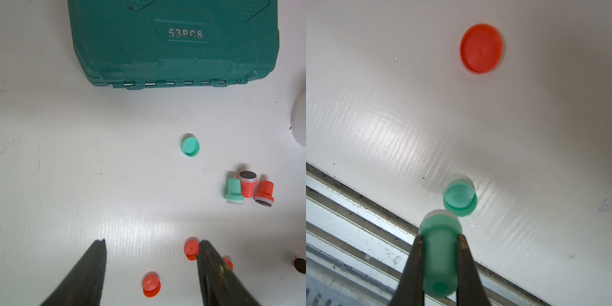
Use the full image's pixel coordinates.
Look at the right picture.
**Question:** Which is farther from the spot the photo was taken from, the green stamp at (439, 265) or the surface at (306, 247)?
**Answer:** Looks like the surface at (306, 247).

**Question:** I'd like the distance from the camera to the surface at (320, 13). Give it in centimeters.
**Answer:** About 10.3 centimeters from the camera.

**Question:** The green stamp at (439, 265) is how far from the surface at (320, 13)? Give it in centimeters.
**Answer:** They're about 15.9 centimeters apart.

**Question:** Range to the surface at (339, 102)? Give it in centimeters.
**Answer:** About 11.7 centimeters from the camera.

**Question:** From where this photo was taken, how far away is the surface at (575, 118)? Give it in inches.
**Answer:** 5.3 inches from the camera.

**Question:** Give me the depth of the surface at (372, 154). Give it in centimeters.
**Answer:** 12.9 centimeters.

